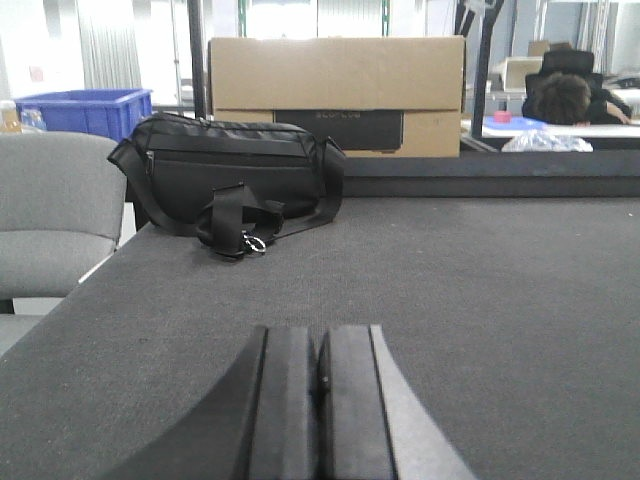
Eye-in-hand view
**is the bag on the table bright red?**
no, it's black.

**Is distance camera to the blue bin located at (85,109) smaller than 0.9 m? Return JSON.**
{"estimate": false}

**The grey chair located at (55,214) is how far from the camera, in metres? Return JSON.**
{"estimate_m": 1.125}

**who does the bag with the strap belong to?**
i can't tell who owns it from a photo.

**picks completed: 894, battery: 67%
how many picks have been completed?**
894 picks have been completed.

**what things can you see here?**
a bag, a cardboard box, a plastic bin, a chair, a table and gripper fingers

